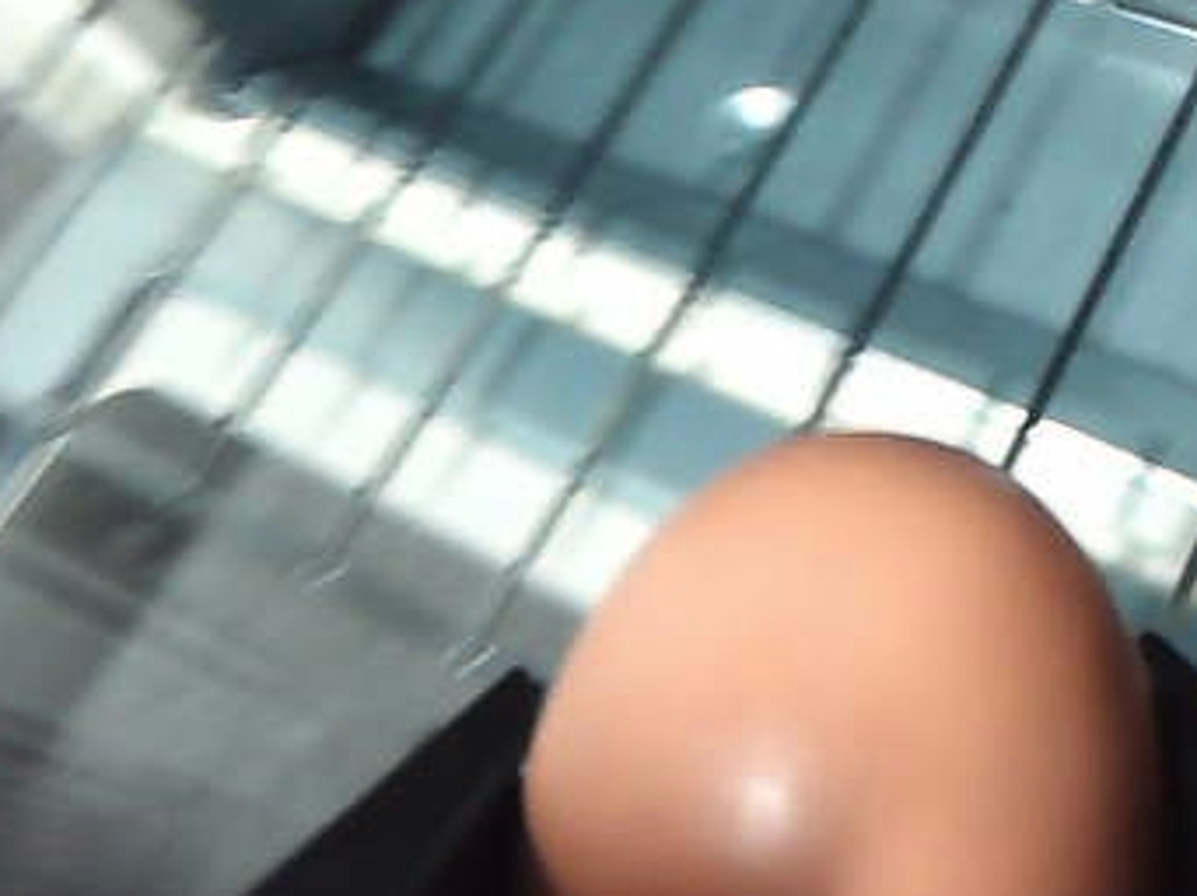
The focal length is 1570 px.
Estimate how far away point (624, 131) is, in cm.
27.8
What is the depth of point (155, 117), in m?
0.264
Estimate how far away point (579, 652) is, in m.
0.104
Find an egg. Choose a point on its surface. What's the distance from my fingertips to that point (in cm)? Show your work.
Where the fingertips would meet: pixel (838, 703), depth ≈ 12.3 cm
Egg: pixel (841, 768), depth ≈ 9.1 cm
Ahead = object depth - fingertip depth = 9.1 - 12.3 = -3.2 cm
Right of the fingertips ≈ 0.0 cm
Down from the fingertips ≈ -0.4 cm
Total distance = √(ahead² + right² + down²) = √((-3.2)² + 0.0² + (-0.4)²) = 3.2 cm
